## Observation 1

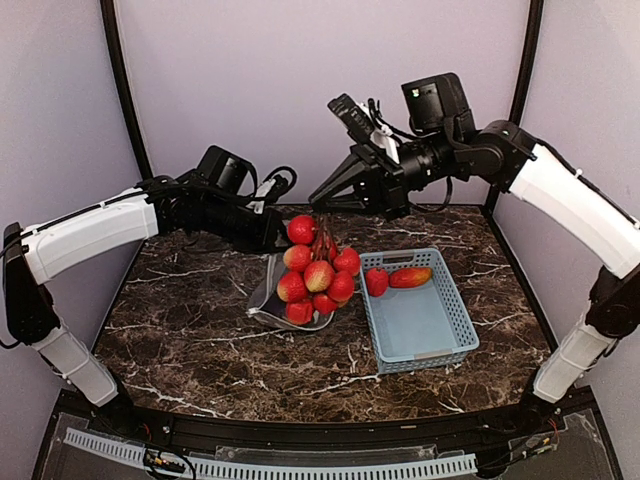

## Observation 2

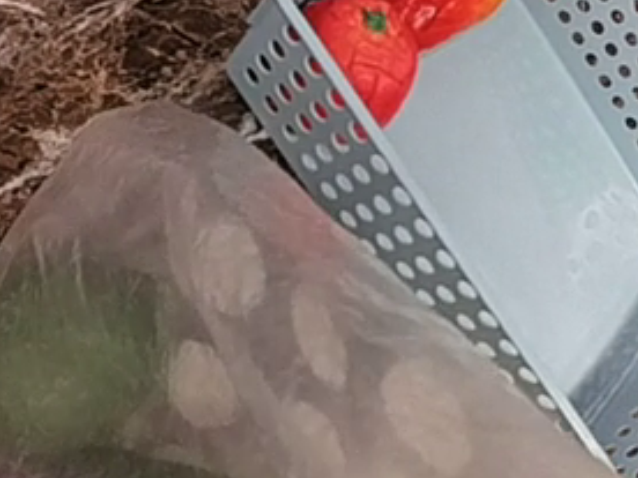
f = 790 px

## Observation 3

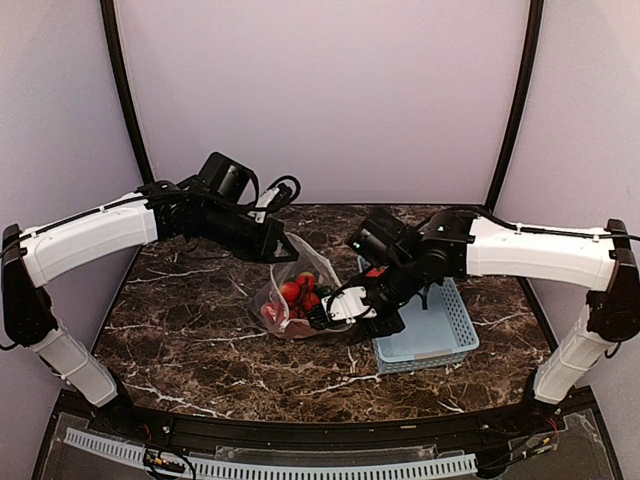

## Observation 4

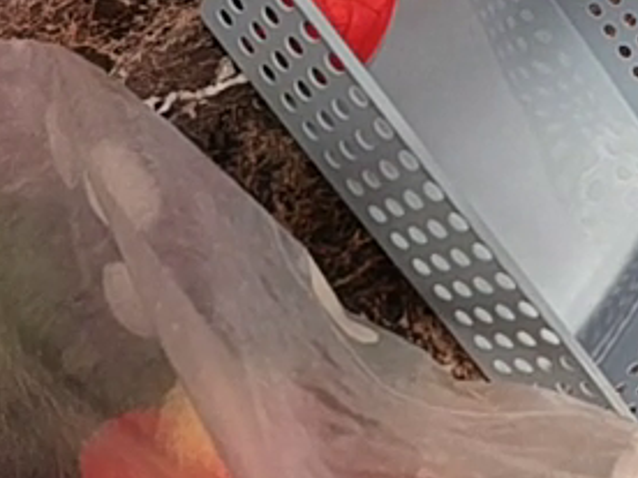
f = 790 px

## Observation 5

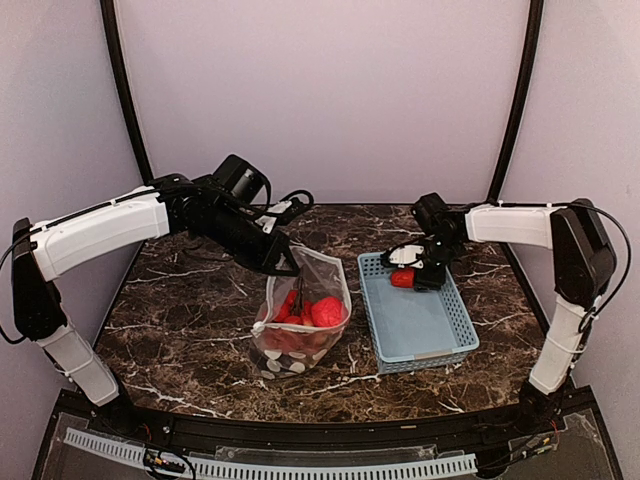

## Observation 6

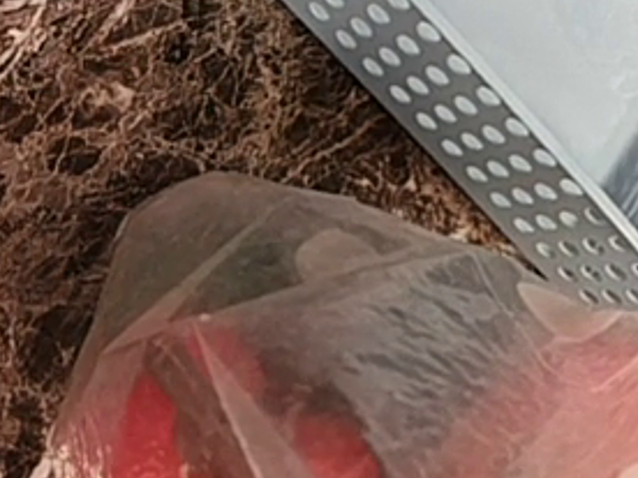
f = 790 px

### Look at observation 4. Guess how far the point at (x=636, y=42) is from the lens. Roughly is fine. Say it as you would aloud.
Forty-one centimetres.

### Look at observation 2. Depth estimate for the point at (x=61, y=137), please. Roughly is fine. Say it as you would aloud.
Thirty-two centimetres.

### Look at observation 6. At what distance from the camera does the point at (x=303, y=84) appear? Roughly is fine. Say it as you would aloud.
Thirty-one centimetres.

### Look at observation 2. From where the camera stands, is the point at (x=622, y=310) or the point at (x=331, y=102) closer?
The point at (x=331, y=102).

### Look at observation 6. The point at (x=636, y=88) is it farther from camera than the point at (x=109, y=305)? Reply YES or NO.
YES.

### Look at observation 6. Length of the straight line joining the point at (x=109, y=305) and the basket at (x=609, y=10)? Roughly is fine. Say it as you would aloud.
Twenty-eight centimetres.

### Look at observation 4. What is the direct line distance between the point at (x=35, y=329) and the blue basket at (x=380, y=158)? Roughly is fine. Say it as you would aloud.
Fourteen centimetres.

